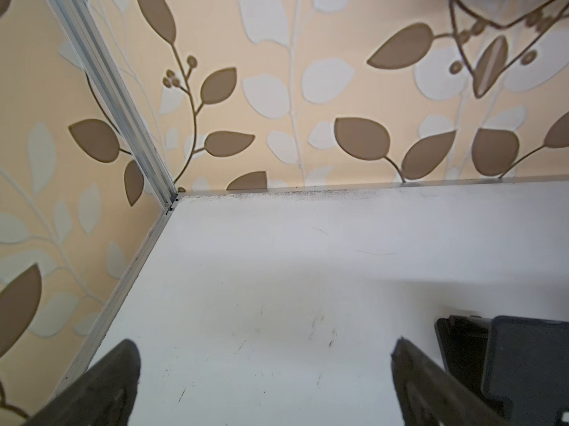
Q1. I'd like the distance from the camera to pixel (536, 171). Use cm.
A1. approx. 48.1 centimetres

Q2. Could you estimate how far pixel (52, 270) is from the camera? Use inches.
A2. approx. 13.5 inches

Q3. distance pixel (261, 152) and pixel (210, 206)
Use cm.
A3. approx. 14.8 centimetres

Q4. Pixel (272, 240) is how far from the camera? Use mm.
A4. approx. 435 millimetres

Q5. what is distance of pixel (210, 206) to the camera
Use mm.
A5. approx. 516 millimetres

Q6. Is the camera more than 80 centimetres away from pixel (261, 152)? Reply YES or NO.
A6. NO

